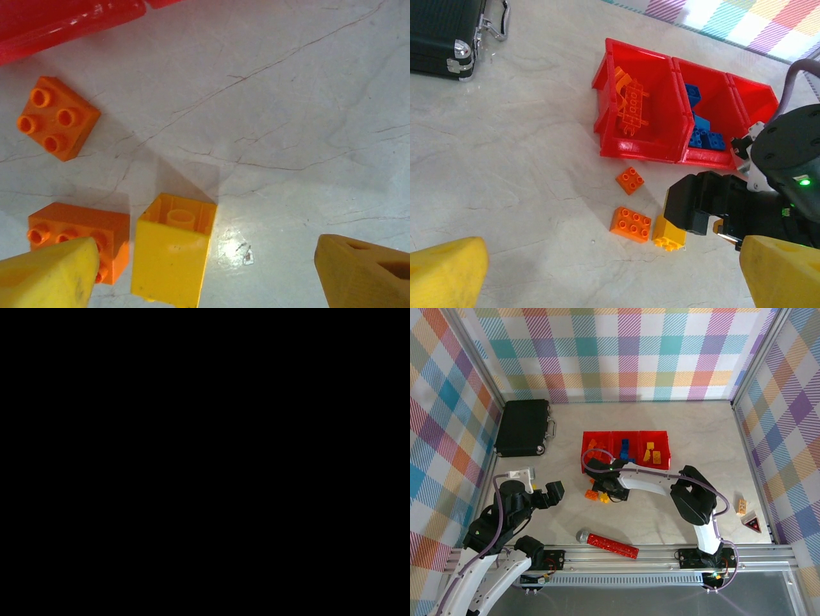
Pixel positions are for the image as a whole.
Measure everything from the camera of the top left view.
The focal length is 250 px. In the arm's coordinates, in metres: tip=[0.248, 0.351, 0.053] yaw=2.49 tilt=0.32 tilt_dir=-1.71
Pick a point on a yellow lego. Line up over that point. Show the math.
Yellow lego: at (171, 250)
Spot straight below the gripper: (210, 235)
Offset right in the picture ≈ -0.017 m
Offset up in the picture ≈ -0.006 m
Picture right, in the arm's axes = (cos(yaw), sin(yaw)) = (cos(2.49), sin(2.49)) = (-0.795, 0.606)
Picture up, in the arm's axes = (-sin(yaw), cos(yaw)) = (-0.606, -0.795)
Move = offset right * picture right + offset up * picture up = -0.017 * (-0.795, 0.606) + (-0.006) * (-0.606, -0.795) = (0.017, -0.006) m
Goal = tip + move = (0.248, 0.351) + (0.017, -0.006) = (0.265, 0.345) m
Distance to move = sqrt(0.017^2 + (-0.006)^2) = 0.018 m
Lined up already (within 0.02 m)? 0.018 < 0.02, so yes
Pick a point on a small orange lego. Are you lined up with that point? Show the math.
Small orange lego: at (57, 117)
Spot straight below the gripper: (210, 235)
Offset right in the picture ≈ -0.076 m
Offset up in the picture ≈ 0.049 m
Picture right, in the arm's axes = (cos(yaw), sin(yaw)) = (cos(2.49), sin(2.49)) = (-0.795, 0.606)
Picture up, in the arm's axes = (-sin(yaw), cos(yaw)) = (-0.606, -0.795)
Move = offset right * picture right + offset up * picture up = -0.076 * (-0.795, 0.606) + 0.049 * (-0.606, -0.795) = (0.031, -0.085) m
Goal = tip + move = (0.248, 0.351) + (0.031, -0.085) = (0.279, 0.266) m
Distance to move = sqrt(0.031^2 + (-0.085)^2) = 0.090 m
Lined up (within 0.02 m)? 0.090 >= 0.02, so no
